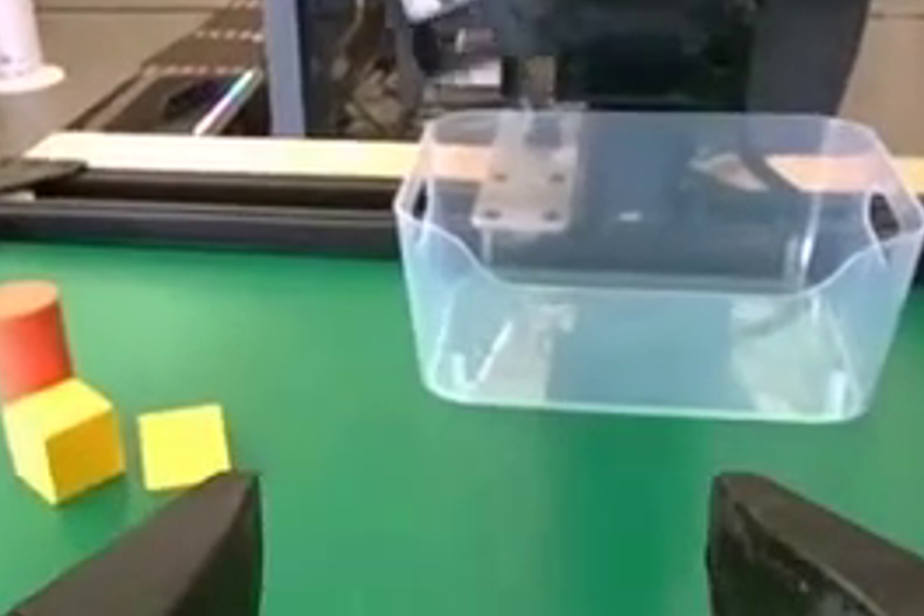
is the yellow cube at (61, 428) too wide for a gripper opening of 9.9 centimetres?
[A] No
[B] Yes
A

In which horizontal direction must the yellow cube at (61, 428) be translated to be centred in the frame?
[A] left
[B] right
B

